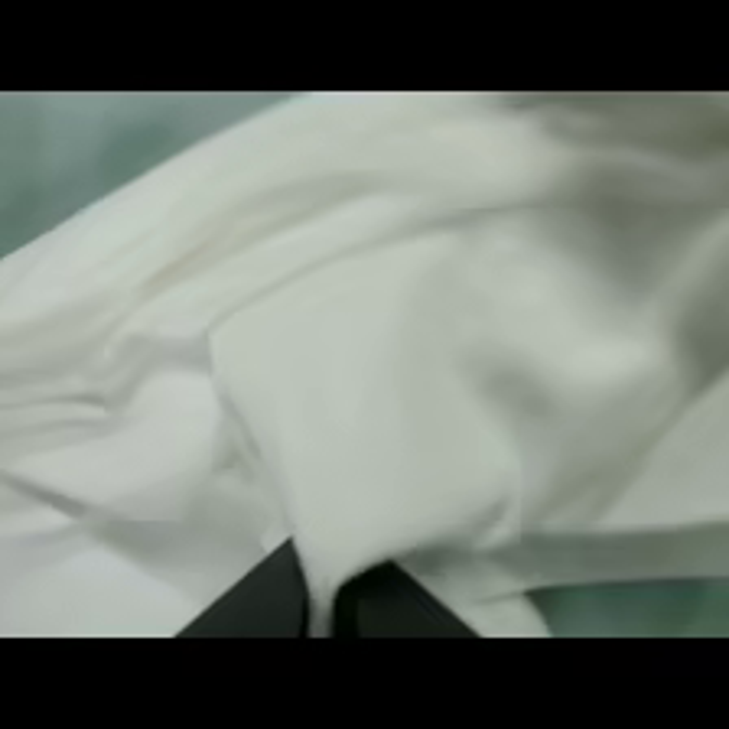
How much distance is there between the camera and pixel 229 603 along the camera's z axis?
0.14 meters
